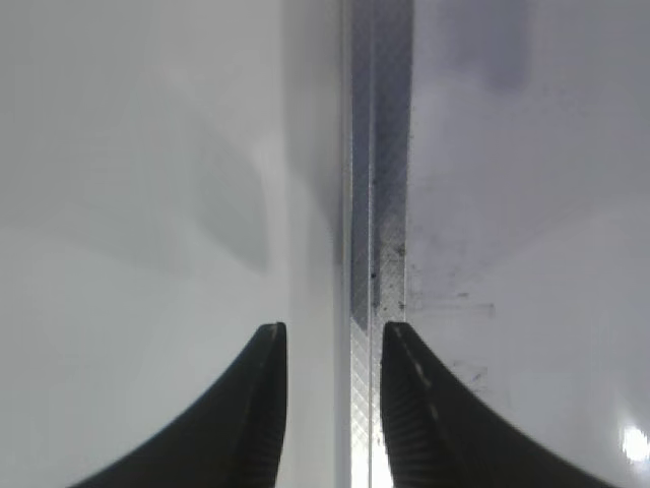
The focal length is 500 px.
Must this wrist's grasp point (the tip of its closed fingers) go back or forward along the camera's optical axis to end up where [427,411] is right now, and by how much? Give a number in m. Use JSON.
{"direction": "back", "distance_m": 0.040}

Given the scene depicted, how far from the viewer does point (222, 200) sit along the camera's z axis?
0.457 feet

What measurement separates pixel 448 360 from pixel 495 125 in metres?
0.071

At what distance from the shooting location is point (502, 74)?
0.137m

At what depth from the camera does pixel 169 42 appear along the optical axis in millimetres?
130

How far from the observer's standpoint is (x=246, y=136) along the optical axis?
0.136m

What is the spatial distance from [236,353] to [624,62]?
0.450ft

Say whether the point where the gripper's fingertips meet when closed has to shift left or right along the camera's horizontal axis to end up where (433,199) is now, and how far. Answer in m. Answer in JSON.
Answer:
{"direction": "right", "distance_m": 0.028}

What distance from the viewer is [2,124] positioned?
130 millimetres

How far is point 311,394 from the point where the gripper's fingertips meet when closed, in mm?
38

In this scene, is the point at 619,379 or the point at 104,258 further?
the point at 619,379

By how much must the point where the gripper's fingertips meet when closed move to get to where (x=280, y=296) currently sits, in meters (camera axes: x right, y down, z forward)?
(-0.016, -0.015, 0.027)

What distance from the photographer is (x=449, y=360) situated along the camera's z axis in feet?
0.504

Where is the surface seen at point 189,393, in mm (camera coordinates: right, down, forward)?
(-40, 50, 150)

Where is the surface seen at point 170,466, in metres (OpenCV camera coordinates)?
(-0.020, 0.030, 0.064)

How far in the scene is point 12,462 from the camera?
5.88 inches

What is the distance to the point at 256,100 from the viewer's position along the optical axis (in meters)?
0.135

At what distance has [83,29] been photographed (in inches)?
5.02

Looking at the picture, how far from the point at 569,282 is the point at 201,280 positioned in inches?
4.30

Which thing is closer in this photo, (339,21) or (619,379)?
(339,21)

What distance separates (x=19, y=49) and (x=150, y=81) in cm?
3.3

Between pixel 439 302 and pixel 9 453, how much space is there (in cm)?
13.5

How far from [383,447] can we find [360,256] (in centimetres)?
6.0

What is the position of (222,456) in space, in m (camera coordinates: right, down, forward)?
(-0.013, 0.030, 0.066)
